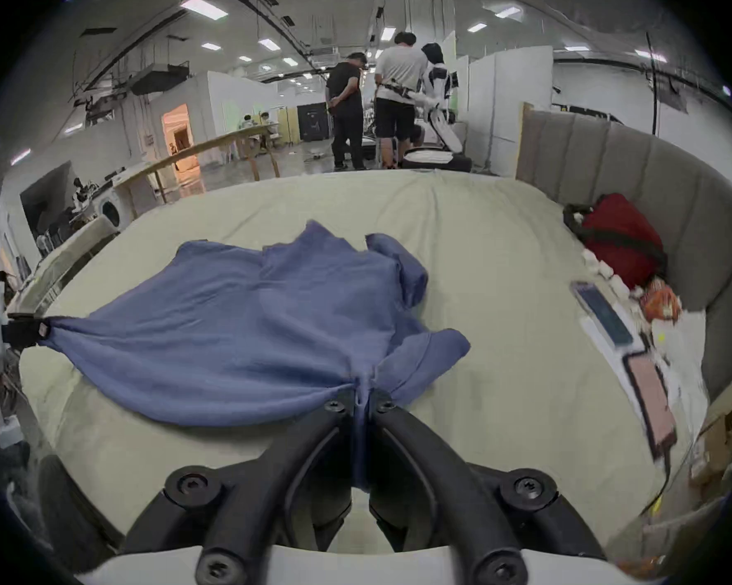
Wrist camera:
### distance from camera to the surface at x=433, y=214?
It's about 19 inches away.

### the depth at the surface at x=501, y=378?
Around 8 inches.

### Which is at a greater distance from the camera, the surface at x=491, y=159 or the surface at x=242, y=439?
The surface at x=491, y=159 is the farther one.

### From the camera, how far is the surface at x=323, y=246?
The camera is 14 inches from the surface at x=323, y=246.

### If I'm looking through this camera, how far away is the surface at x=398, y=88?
About 61 inches from the camera.

